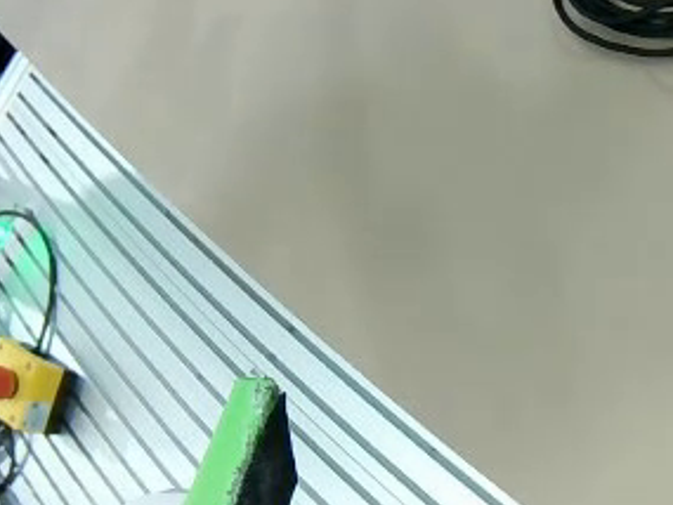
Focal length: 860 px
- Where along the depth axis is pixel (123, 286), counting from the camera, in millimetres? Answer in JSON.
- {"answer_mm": 858}
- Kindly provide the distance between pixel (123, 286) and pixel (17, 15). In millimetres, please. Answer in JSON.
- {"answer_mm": 306}
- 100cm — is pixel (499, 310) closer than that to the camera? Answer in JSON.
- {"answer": true}
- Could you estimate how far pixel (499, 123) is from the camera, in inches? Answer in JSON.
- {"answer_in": 19.2}
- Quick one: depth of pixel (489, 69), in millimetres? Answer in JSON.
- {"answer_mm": 501}
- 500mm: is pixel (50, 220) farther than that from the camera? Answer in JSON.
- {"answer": true}
